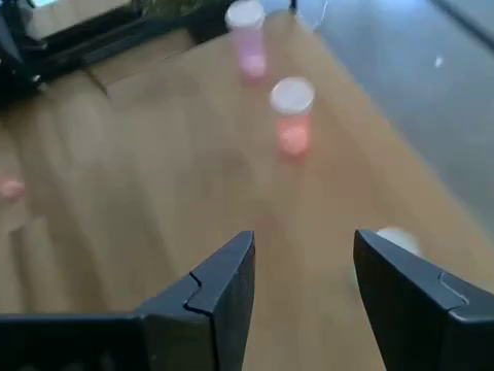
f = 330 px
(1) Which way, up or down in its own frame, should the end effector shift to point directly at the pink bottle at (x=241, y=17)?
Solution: up
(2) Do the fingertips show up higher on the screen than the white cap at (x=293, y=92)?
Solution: no
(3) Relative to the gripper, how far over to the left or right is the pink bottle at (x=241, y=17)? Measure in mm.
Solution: left 38
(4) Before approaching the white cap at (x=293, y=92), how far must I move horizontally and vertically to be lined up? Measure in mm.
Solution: left 1, up 38
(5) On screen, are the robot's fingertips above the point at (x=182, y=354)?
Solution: yes
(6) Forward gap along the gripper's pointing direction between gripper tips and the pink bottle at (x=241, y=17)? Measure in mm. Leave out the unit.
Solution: 173
